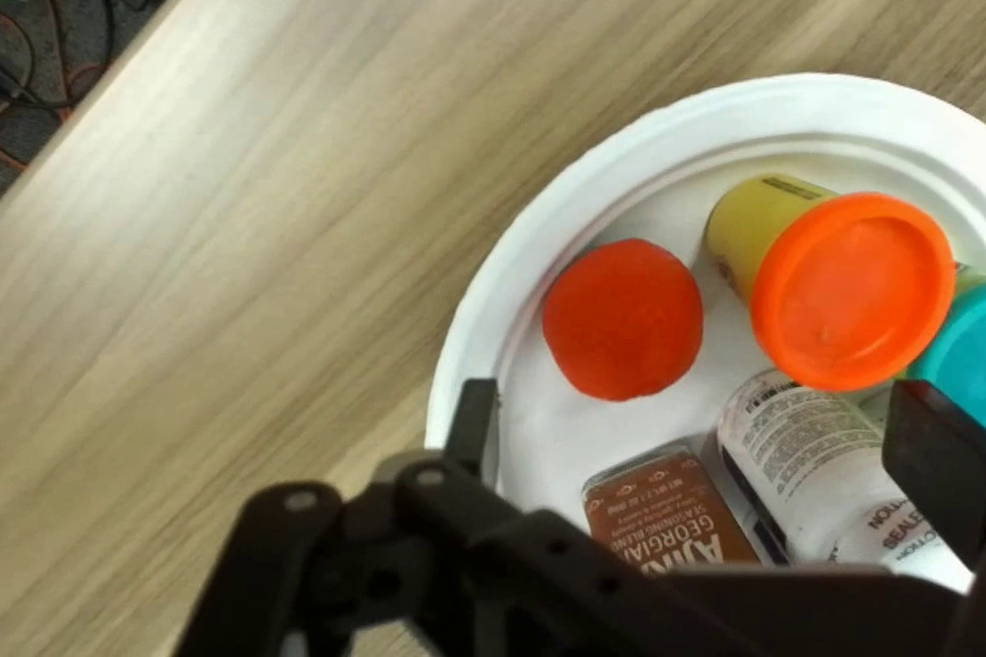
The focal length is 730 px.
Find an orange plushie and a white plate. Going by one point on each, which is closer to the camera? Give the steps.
Orange plushie: at (622, 320), depth ≈ 19.9 cm
White plate: at (556, 429), depth ≈ 24.1 cm
Comparison: 19.9 < 24.1
Closer: orange plushie
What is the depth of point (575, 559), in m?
0.089
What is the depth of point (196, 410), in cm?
22.3
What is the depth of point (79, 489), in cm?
22.6
